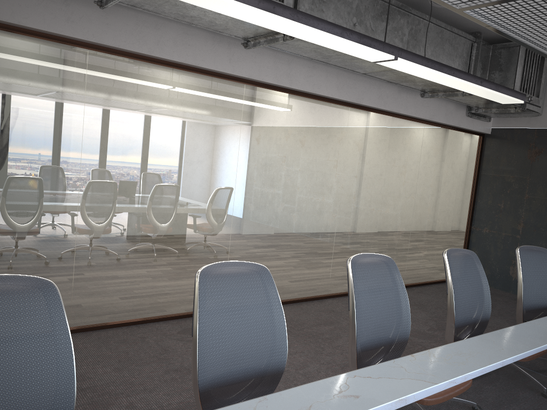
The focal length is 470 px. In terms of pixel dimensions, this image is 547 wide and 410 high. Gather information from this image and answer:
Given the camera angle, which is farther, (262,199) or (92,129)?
(262,199)

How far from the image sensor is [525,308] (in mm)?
3745

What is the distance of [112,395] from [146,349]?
765mm

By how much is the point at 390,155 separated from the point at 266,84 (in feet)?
7.42

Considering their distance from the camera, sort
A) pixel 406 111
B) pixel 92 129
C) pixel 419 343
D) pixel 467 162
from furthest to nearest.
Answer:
1. pixel 467 162
2. pixel 406 111
3. pixel 419 343
4. pixel 92 129

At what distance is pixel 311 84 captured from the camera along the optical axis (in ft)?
17.0

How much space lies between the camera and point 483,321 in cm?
335

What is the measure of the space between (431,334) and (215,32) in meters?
3.75

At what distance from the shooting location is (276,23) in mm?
2777

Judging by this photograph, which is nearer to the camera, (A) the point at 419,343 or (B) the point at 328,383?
(B) the point at 328,383

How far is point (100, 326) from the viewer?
421 centimetres

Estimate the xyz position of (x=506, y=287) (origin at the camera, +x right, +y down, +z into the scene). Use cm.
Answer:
(363, 128, 737)

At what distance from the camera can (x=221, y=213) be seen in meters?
4.86

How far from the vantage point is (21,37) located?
3563 mm

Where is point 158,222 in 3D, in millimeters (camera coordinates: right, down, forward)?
(-1076, 168, 4447)

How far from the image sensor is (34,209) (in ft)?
12.4

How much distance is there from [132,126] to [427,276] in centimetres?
509

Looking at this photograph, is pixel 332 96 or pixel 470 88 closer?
pixel 470 88

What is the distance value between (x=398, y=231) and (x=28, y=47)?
503cm

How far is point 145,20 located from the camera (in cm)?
399

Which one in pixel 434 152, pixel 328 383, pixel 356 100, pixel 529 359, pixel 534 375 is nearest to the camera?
pixel 328 383

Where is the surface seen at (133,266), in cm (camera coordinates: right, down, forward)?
(-129, 56, 435)

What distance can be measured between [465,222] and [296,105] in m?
4.06
